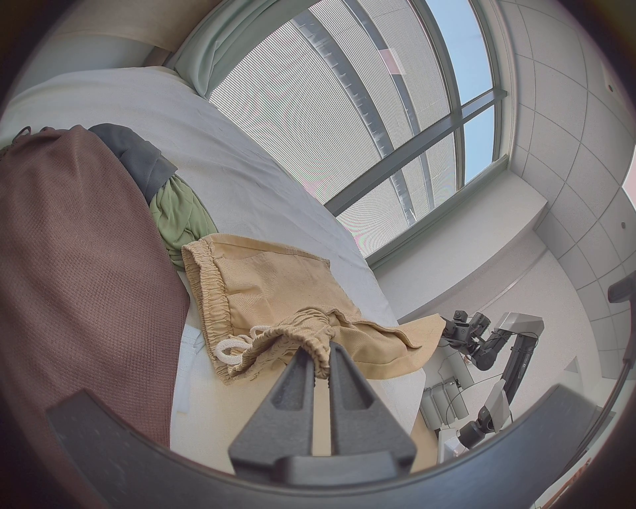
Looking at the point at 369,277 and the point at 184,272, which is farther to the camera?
the point at 369,277

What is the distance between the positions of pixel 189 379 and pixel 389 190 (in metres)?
1.838

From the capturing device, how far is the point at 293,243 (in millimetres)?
486

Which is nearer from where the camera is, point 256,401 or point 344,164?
point 256,401

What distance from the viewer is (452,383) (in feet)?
4.760

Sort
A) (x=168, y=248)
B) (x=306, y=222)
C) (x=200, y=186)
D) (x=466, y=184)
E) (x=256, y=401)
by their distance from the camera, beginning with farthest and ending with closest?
(x=466, y=184)
(x=306, y=222)
(x=200, y=186)
(x=168, y=248)
(x=256, y=401)

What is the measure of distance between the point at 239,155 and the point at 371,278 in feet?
3.662

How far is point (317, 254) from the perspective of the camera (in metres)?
0.586

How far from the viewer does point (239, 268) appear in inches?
8.76

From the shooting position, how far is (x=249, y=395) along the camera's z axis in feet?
0.456

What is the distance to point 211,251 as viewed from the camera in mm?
192

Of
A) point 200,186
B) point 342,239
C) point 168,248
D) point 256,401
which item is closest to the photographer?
point 256,401

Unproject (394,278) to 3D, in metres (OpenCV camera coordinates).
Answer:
(0.974, 0.308, 2.057)

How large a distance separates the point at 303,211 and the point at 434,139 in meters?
1.434

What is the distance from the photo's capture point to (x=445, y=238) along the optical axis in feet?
5.960

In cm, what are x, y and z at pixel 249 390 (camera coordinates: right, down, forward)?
(-7.2, 14.2, 14.2)

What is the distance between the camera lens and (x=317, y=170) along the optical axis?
1.293 m

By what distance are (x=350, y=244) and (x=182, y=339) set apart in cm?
133.1

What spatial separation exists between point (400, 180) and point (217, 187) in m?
1.692

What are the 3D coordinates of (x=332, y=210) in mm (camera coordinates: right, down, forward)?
(135, -410, 1549)

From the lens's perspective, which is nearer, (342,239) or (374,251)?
(342,239)

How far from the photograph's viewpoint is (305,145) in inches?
43.32

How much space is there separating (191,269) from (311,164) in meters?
1.288
